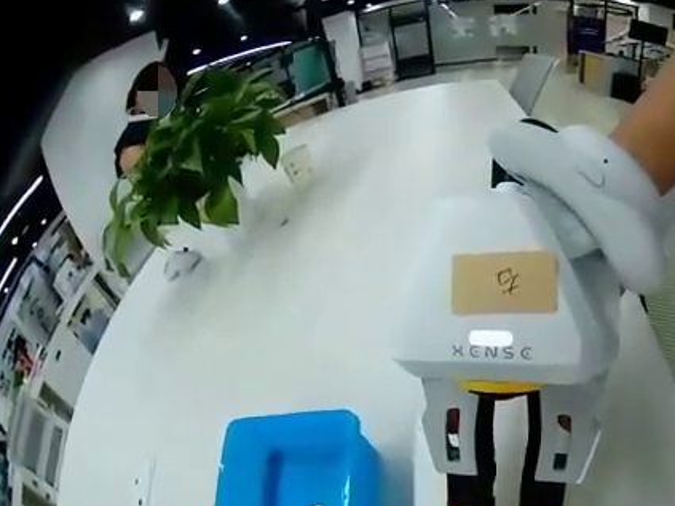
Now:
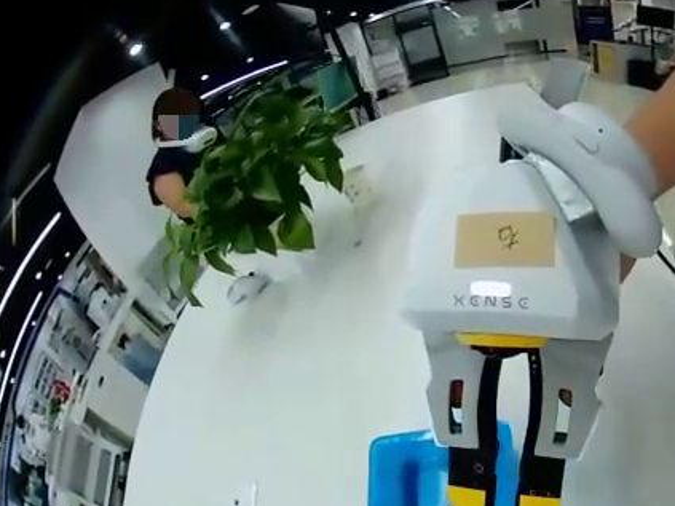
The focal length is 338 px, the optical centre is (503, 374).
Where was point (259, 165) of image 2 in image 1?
[191, 135]
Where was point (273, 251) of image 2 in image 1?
[197, 224]
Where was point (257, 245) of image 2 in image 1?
[182, 216]
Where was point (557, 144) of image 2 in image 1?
moved
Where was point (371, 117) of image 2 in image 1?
[340, 103]
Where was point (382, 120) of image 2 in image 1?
[350, 107]
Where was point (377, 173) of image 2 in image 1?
[320, 153]
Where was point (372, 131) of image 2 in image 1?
[337, 117]
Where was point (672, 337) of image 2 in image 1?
hidden
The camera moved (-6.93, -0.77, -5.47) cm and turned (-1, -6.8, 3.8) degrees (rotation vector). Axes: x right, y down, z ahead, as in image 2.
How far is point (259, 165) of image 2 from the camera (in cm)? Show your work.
Same point in image 1: (191, 135)
Lens distortion: too large to triangulate
Estimated depth: about 30.3 cm
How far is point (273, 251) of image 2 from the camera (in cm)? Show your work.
Same point in image 1: (197, 224)
Lens distortion: too large to triangulate
Estimated depth: about 40.2 cm
